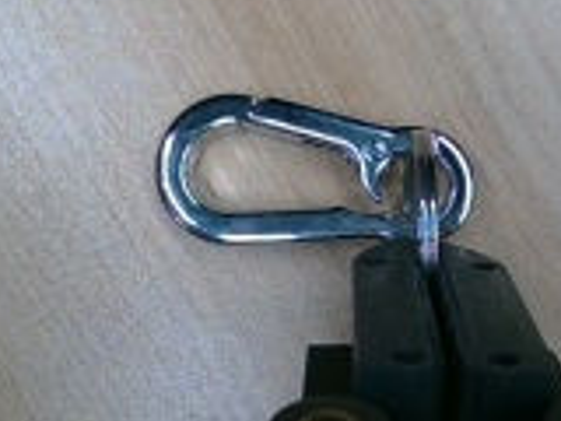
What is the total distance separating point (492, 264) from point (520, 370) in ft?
0.097

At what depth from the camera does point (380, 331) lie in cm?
8.1

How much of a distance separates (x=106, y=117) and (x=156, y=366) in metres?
0.040

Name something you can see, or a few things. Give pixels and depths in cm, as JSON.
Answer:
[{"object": "silver carabiner clip", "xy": [310, 173], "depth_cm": 12.2}]

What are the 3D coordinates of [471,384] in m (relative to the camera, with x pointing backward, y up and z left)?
(-0.074, -0.017, -0.019)

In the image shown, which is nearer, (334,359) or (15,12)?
(334,359)

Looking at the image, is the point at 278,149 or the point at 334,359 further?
the point at 278,149

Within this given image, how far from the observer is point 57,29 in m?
0.127

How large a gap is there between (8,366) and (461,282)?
0.251 ft

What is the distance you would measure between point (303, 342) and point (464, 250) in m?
0.032

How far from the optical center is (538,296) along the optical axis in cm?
11.8

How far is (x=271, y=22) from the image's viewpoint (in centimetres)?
12.3

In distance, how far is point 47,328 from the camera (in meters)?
0.126

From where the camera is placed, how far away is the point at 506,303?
0.086 metres

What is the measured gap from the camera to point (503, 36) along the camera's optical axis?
119 mm

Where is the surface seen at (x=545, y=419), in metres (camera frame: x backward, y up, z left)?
(-0.071, -0.020, -0.026)

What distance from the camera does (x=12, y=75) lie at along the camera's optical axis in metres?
0.127

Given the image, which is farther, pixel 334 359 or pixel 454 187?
pixel 454 187
